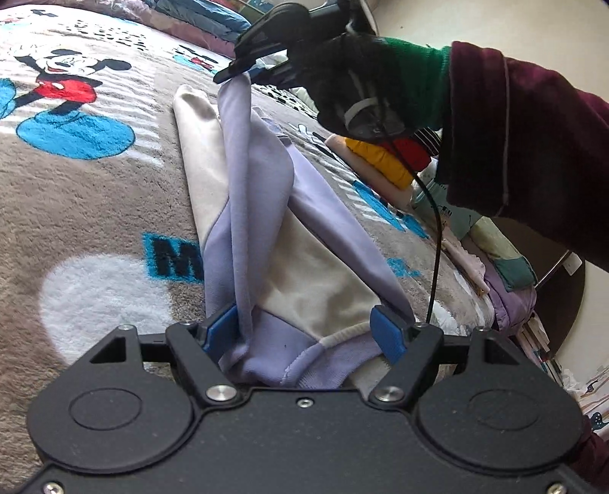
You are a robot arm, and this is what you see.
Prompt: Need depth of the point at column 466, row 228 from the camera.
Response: Around 73 centimeters.

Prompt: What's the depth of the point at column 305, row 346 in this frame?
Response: Around 16 centimeters.

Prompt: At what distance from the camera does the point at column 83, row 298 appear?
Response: Around 10 centimeters.

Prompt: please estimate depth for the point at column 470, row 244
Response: Around 76 centimeters.

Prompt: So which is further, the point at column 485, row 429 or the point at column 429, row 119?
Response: The point at column 429, row 119.

